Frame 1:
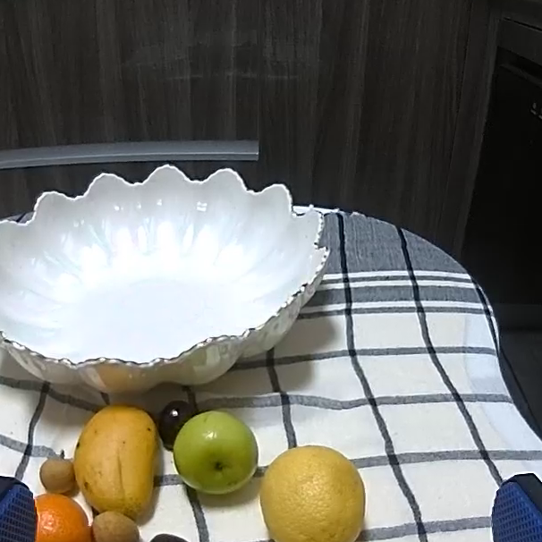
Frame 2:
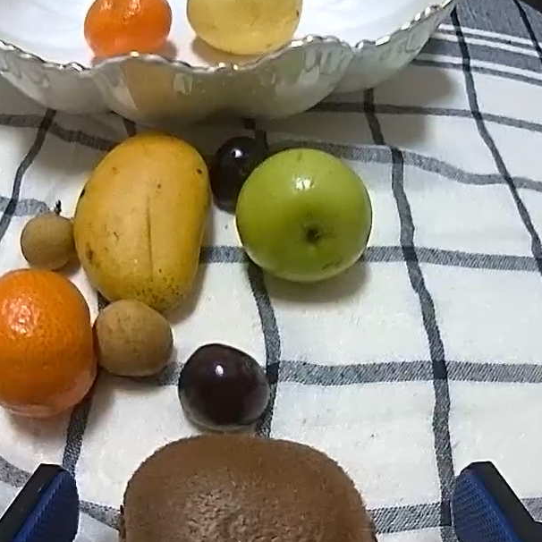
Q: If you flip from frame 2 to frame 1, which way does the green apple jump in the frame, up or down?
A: down
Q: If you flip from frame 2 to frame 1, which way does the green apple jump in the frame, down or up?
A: down
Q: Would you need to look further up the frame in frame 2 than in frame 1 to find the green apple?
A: yes
